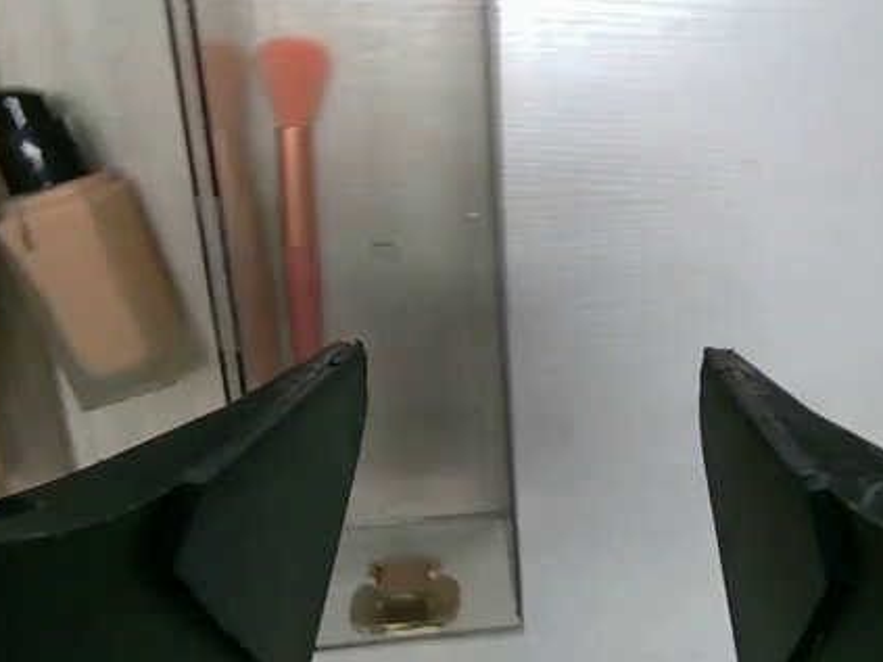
(1) If you rescaled a life-size picture of the dark cap seen at (38, 157) to the real size of the tan bottle seen at (76, 232), would it get bigger?
Solution: yes
(2) Suppose you set the tan bottle seen at (76, 232) and the dark cap seen at (38, 157) one over the other. Which one could be fully concealed beneath the other, the tan bottle seen at (76, 232) or the dark cap seen at (38, 157)?
Solution: the dark cap
